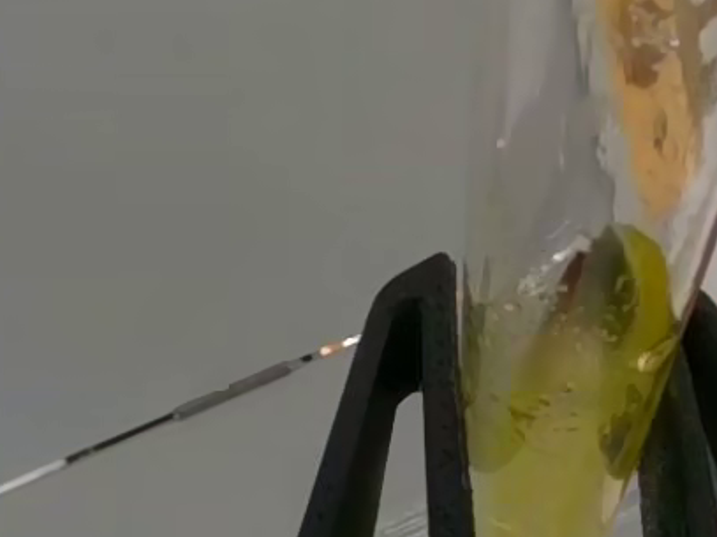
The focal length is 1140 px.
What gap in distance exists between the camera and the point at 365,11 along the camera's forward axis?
1.471 feet

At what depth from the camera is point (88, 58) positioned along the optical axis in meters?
0.420

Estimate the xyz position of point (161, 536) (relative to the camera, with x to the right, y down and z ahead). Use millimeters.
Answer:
(-70, 97, 412)

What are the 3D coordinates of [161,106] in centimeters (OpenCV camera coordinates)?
(-7.0, -5.8, 42.5)

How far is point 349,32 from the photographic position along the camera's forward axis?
1.462 ft

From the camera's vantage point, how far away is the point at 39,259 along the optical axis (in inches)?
16.16

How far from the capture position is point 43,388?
0.407 metres

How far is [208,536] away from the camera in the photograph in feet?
1.364

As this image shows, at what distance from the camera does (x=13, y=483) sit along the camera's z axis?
40.2 centimetres

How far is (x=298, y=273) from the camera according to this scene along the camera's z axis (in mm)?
432

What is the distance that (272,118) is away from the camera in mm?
435

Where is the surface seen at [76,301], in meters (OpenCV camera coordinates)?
(-0.099, 0.012, 0.412)
